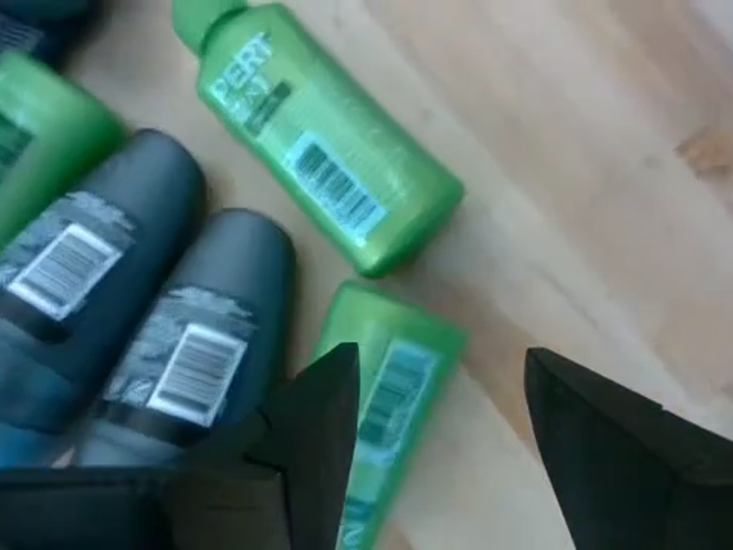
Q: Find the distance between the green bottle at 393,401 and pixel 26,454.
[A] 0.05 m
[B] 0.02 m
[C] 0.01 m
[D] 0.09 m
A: D
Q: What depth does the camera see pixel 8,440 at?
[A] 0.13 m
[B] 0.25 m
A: A
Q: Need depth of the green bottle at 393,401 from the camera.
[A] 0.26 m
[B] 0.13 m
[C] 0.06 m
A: B
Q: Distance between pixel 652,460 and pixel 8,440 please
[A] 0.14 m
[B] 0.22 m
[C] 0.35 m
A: A
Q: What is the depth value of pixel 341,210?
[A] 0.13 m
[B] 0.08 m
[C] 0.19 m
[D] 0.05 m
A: A
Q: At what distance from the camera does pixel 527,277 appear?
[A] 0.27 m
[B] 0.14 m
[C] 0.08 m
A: B
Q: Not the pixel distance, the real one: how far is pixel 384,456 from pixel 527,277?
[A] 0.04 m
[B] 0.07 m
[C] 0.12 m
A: B
